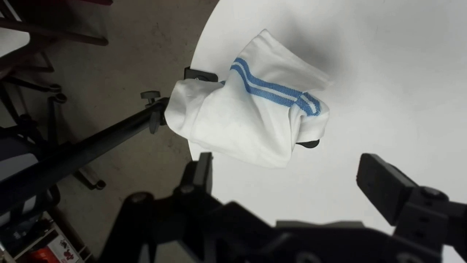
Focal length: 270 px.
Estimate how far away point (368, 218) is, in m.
0.629
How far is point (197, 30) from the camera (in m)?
1.413
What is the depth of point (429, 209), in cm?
10.0
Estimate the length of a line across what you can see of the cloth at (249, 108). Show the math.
Physical size ~ 17.9 cm
Edges: (218, 151), (291, 52)
Size in pixels = sqrt((291 - 218)**2 + (151 - 52)**2) = 123 px
